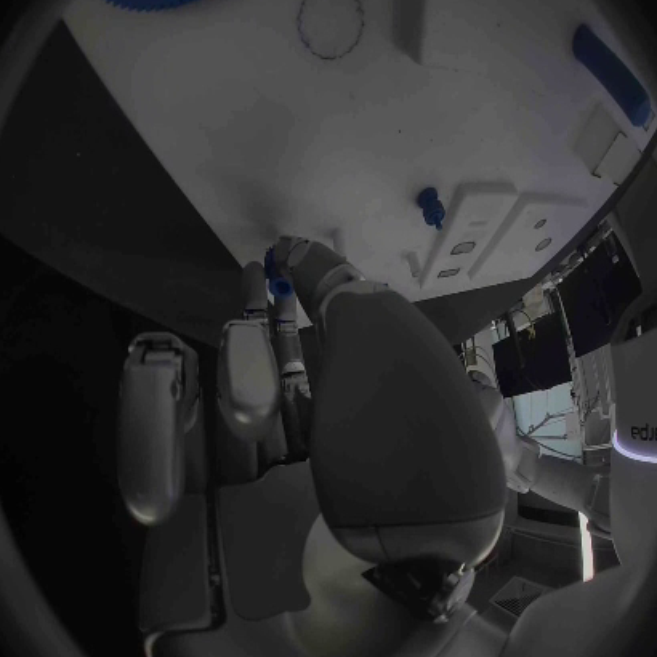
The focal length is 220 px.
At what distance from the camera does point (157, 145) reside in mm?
64

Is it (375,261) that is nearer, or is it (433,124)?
(433,124)

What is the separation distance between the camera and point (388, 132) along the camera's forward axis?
0.09 meters

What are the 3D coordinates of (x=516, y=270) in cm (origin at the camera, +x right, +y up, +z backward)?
(25.1, 6.4, -22.0)

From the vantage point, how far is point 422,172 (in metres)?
0.11

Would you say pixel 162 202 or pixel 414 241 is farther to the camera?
pixel 414 241

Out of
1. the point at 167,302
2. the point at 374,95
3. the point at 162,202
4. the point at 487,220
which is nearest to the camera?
the point at 374,95

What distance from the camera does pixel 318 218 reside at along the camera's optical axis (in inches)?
5.10

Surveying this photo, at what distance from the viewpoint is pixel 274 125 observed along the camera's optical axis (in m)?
0.08

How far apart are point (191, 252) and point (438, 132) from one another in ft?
0.54

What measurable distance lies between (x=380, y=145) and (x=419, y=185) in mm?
38

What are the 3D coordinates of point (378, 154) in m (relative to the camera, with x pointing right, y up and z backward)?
(0.026, 0.072, -0.096)

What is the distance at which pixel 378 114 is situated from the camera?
0.08m

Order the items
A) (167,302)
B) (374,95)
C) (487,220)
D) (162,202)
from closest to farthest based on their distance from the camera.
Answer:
(374,95) < (162,202) < (487,220) < (167,302)

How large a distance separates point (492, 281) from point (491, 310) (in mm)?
179

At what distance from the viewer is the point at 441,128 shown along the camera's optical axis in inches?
3.26

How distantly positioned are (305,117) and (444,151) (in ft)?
0.25

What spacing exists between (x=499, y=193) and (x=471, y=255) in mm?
74

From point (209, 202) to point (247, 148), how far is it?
36 mm

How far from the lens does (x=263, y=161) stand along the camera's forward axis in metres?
0.09

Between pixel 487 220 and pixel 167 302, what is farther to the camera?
pixel 167 302

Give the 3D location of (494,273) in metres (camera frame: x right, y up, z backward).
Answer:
(0.203, 0.055, -0.216)

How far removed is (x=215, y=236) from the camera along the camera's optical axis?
0.12 metres
